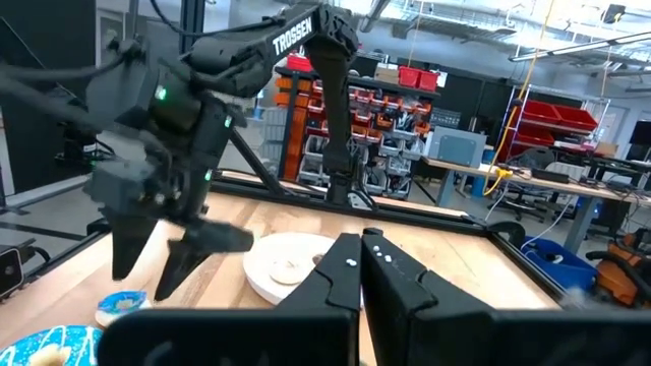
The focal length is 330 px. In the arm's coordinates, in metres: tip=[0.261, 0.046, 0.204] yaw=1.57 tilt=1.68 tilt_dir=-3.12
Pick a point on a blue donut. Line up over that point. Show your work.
Blue donut: at (77, 337)
Where the gripper would land: below the picture
Offset right in the picture ≈ -0.192 m
Offset up in the picture ≈ 0.127 m
Picture right, in the arm's axes = (cos(yaw), sin(yaw)) = (cos(1.57), sin(1.57)) = (0.001, 1.000)
Picture up, in the arm's axes = (-sin(yaw), cos(yaw)) = (-1.000, 0.001)
Move = offset right × picture right + offset up × picture up = -0.192 × (0.001, 1.000) + 0.127 × (-1.000, 0.001) = (-0.127, -0.192) m
Target = tip + move = (0.261, 0.046) + (-0.127, -0.192) = (0.134, -0.146) m
Distance to move = √((-0.127)² + (-0.192)²) = 0.230 m
Already lined up (within 0.02 m)? 0.230 ≥ 0.02, so no
